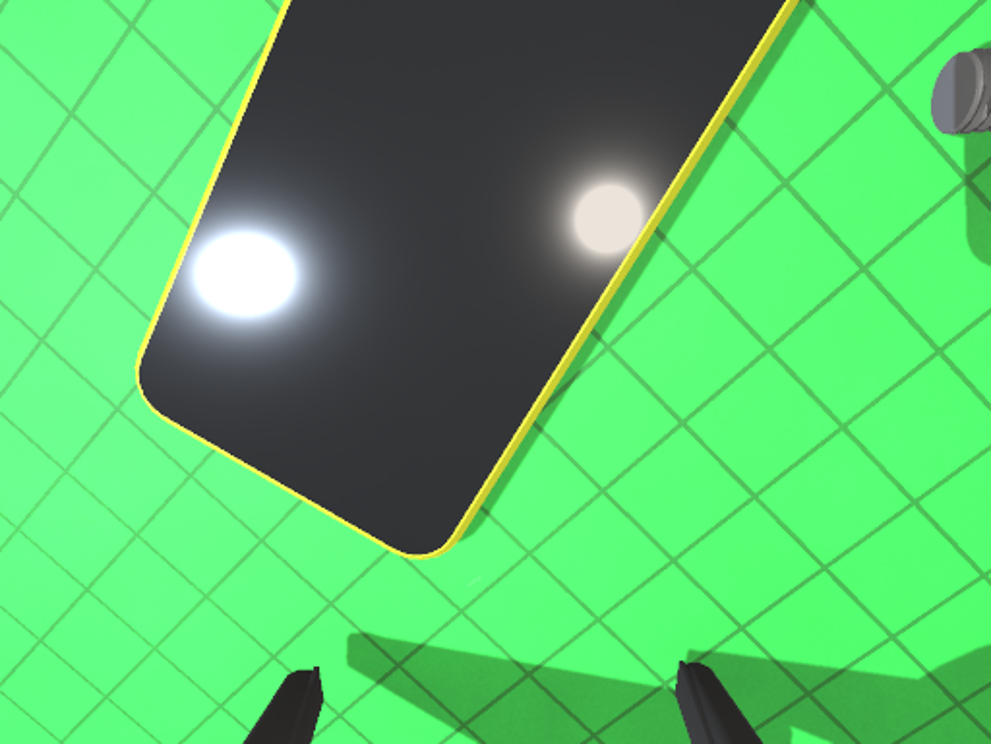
| required lateral move for the phone | Left. |
| hand-frame displacement to point (602, 70) | 0.7 inches right, 4.6 inches up, 0.6 inches forward. |
| point (186, 651) L-R distance from jaws | 3.0 inches left. |
| gripper move toward point (908, 217) | 2.9 inches right, 3.7 inches up, 0.5 inches forward. |
| the phone forward distance from tips along the tool axis | 0.6 inches. |
| point (186, 651) distance along gripper axis | 0.6 inches. |
| the phone up/down offset (gripper frame) | 3.6 inches up. |
